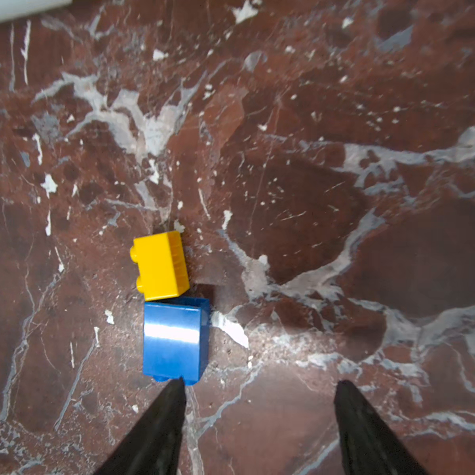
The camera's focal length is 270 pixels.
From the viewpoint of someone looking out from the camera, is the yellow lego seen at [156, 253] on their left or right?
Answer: left
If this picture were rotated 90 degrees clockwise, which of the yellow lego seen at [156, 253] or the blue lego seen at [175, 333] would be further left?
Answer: the blue lego
